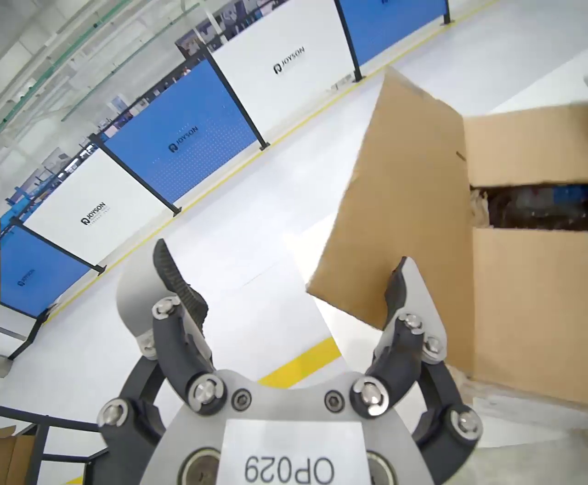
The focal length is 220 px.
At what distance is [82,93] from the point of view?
4.492m

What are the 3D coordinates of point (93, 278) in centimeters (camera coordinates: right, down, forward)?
(-245.5, 43.3, 275.7)

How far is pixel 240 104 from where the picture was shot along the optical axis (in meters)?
2.323

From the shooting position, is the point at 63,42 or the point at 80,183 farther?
the point at 63,42

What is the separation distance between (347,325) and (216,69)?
104.36 inches

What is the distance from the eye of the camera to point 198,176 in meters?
2.655

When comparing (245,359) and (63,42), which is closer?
(245,359)

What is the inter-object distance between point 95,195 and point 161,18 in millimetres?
4629

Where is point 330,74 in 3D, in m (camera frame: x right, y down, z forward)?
(0.541, -1.915, 2.399)

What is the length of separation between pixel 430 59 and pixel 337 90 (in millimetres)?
963

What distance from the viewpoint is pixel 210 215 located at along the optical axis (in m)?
2.283

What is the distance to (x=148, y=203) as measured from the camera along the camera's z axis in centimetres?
260.4

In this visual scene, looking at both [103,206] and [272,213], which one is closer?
[272,213]

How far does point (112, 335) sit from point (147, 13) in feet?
20.162

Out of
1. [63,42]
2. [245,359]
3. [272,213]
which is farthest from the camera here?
[63,42]

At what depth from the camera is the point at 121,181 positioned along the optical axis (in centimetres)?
237.0

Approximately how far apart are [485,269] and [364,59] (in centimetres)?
317.8

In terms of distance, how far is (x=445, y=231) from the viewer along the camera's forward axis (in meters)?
0.181

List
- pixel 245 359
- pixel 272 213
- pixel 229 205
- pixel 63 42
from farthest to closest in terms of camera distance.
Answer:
pixel 63 42
pixel 229 205
pixel 272 213
pixel 245 359

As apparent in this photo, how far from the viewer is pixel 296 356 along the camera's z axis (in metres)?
1.073

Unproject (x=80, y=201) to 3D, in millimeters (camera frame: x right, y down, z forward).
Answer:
(-2255, -483, 2338)

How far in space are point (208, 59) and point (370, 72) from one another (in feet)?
5.865

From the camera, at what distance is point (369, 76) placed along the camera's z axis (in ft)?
7.938
